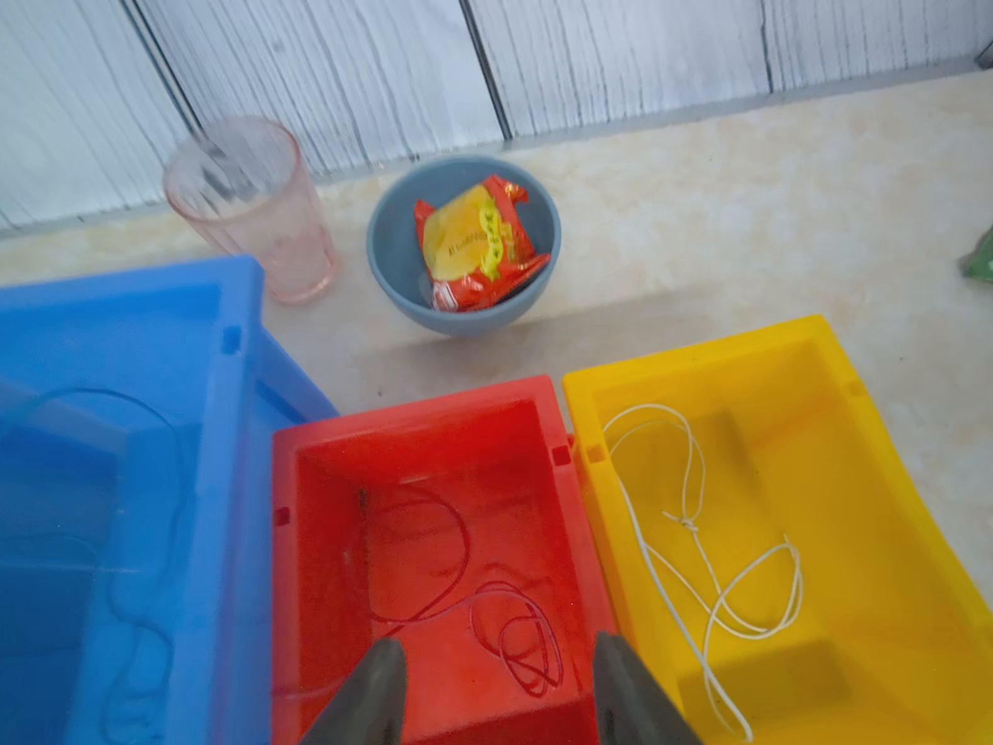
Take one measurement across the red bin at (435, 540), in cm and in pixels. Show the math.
Actual size ≈ 11.5 cm
Edges: (274, 566), (599, 566)
Apparent size = 599 - 274 = 325 px
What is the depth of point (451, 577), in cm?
22.1
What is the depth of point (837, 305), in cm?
27.7
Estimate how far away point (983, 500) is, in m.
0.23
